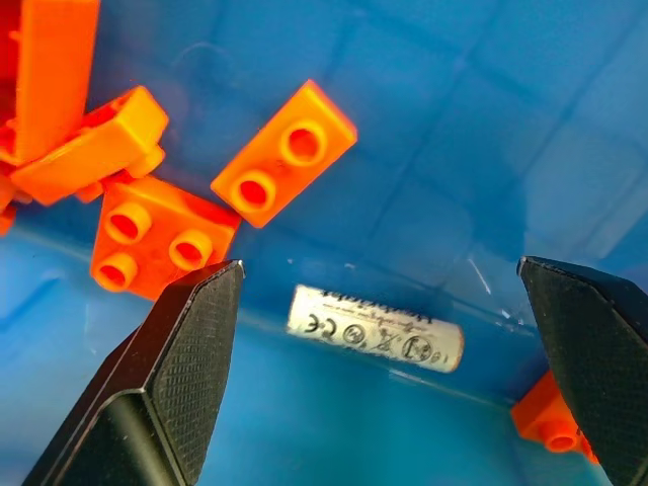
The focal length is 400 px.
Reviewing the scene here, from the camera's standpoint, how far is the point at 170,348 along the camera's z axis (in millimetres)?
61

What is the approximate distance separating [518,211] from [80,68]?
0.11 m

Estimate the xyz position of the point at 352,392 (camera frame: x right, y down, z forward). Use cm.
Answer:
(1.0, 4.6, 12.2)

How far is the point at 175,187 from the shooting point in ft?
0.35

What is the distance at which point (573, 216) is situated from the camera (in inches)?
4.07

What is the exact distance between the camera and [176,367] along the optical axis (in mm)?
63

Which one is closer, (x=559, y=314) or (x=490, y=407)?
(x=559, y=314)

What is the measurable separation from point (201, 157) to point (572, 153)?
0.09 m

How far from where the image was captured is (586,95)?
0.09 meters

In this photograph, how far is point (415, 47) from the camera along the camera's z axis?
0.09 m

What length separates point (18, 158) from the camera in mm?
85

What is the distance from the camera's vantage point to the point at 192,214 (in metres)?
0.10

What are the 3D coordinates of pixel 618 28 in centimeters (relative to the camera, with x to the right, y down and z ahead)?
(6.1, -4.4, 8.1)

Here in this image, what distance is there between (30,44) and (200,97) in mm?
33

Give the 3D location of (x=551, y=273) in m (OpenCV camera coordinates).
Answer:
(0.050, 0.007, 0.086)

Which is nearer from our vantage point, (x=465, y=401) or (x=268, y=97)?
(x=268, y=97)

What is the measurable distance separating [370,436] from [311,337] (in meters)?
0.03

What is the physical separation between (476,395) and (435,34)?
113 millimetres

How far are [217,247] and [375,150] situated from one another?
47 mm

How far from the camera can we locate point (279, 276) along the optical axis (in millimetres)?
120
